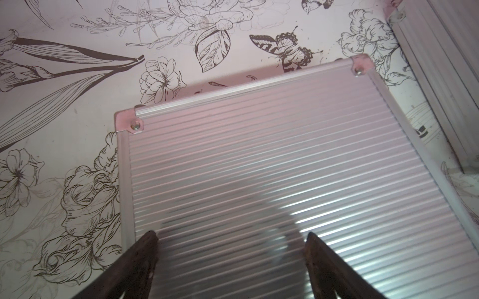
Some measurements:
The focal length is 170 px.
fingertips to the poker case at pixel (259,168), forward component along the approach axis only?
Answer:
The forward distance from the fingertips along the gripper's axis to the poker case at pixel (259,168) is 1.4 inches.
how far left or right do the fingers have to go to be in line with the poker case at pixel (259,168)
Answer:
In the left-right direction, the poker case at pixel (259,168) is displaced from the claw by 0.7 inches to the right.
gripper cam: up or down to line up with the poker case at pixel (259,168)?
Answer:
In this camera frame, the fingers aim at the poker case at pixel (259,168) once they move up.
